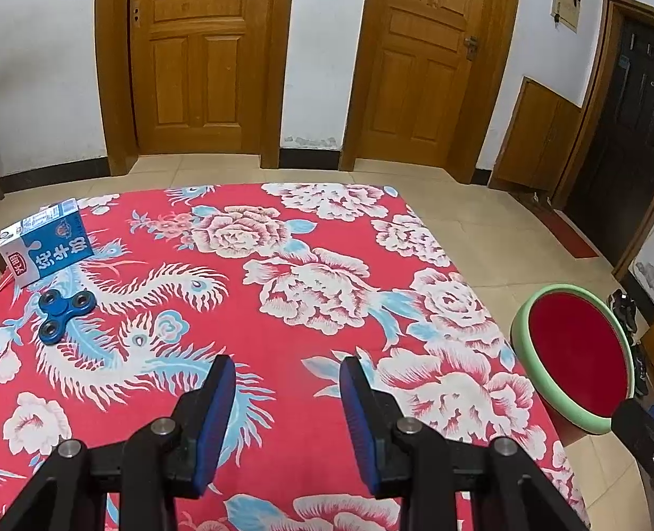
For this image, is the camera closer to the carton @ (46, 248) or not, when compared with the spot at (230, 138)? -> Yep.
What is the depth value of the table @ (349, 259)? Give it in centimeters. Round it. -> 37 cm.
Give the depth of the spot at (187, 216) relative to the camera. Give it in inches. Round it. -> 15 in.
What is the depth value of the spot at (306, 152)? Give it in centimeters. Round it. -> 177 cm.
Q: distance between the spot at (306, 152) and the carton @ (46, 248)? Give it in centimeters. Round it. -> 165 cm.
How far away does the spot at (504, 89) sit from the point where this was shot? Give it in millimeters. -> 1683 mm.
